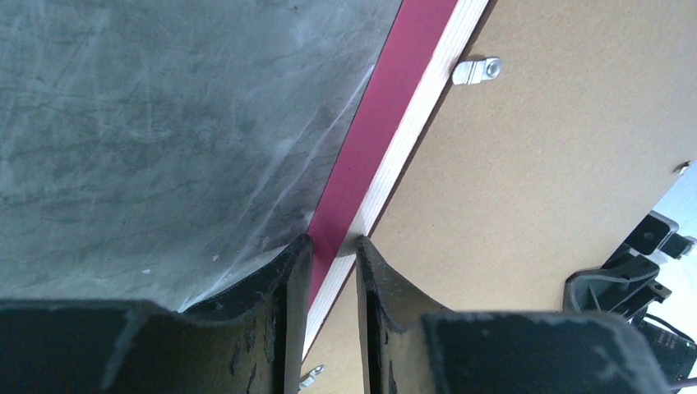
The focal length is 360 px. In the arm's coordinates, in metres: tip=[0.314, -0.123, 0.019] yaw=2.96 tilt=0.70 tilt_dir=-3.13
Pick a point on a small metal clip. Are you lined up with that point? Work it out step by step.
Small metal clip: at (473, 71)
Going straight down, the gripper lands at: (333, 240)
Gap right in the image ≈ 0.060 m
Gap up in the image ≈ 0.060 m
Image right, in the arm's axes = (cos(yaw), sin(yaw)) = (cos(2.96), sin(2.96)) = (-0.984, 0.181)
Image up, in the arm's axes = (-sin(yaw), cos(yaw)) = (-0.181, -0.984)
Move = gap right · image right + gap up · image up = 0.060 · (-0.984, 0.181) + 0.060 · (-0.181, -0.984) = (-0.070, -0.048) m
Target = tip + move = (0.314, -0.123) + (-0.070, -0.048) = (0.244, -0.171) m
Length of the move = √((-0.070)² + (-0.048)²) = 0.085 m
Lined up (within 0.02 m)? 0.085 ≥ 0.02, so no
